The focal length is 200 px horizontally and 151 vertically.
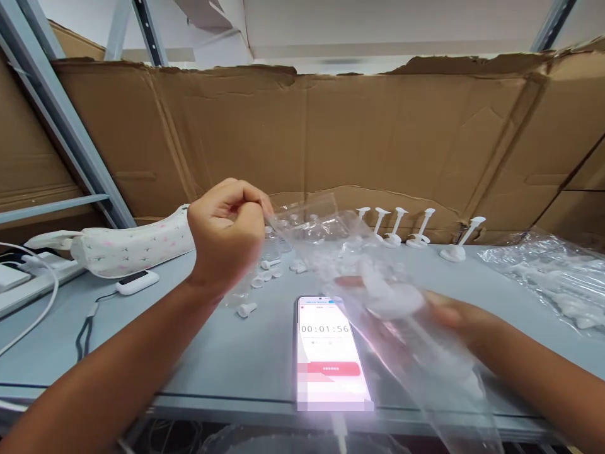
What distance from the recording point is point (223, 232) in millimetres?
134

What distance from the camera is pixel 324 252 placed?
446 millimetres

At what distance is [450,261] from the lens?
1.548 ft

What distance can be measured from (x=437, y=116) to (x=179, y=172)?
581 millimetres

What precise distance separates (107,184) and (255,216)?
1.734ft

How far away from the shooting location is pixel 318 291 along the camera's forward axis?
348 millimetres

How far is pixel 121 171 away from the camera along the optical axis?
1.504 ft

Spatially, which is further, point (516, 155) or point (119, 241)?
point (516, 155)

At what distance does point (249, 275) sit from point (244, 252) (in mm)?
260

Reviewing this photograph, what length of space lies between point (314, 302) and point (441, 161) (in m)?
0.474

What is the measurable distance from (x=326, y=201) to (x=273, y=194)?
0.456ft

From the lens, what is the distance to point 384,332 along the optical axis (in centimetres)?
16.9

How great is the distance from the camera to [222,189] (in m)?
0.143

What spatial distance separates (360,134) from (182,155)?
402mm

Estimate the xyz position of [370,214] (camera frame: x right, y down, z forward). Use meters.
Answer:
(0.173, -0.042, 0.513)

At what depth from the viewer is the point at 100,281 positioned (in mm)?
356

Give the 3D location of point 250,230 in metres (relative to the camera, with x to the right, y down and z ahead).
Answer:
(-0.036, 0.003, 0.138)

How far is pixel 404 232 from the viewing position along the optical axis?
0.540 meters

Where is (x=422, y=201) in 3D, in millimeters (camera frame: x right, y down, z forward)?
(295, -85, 504)
